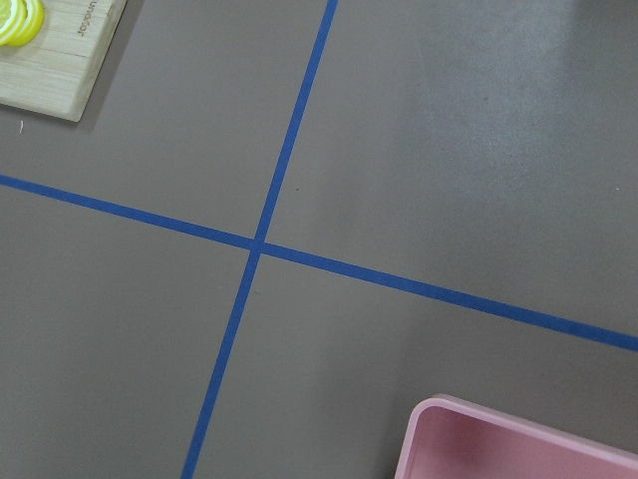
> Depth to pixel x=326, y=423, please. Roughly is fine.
37 centimeters
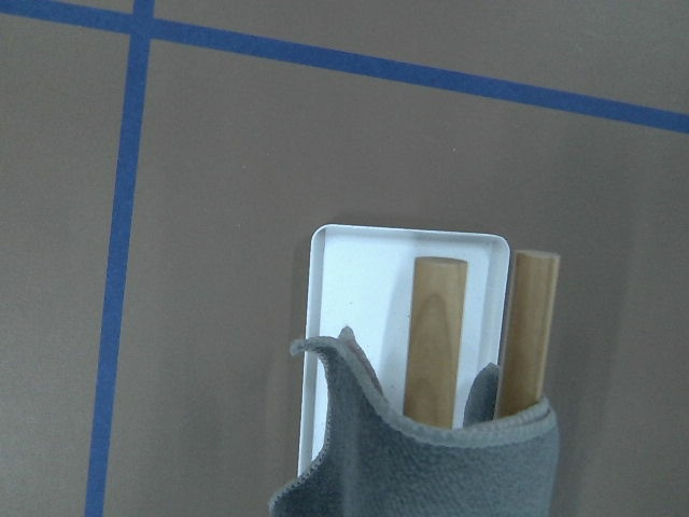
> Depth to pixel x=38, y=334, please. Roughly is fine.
26 centimeters
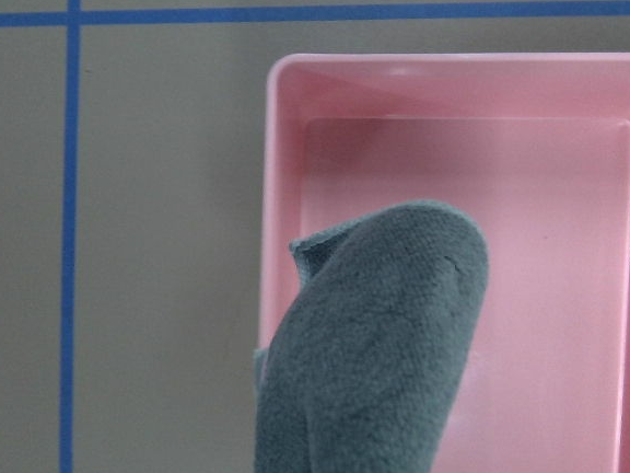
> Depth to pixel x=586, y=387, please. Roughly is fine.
35 centimeters
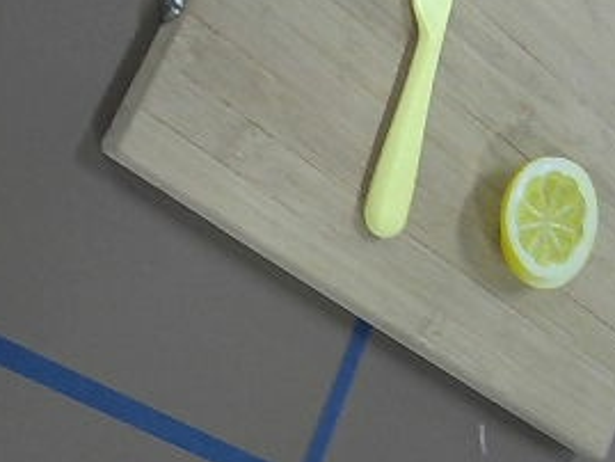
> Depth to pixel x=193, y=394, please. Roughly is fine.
46 centimeters
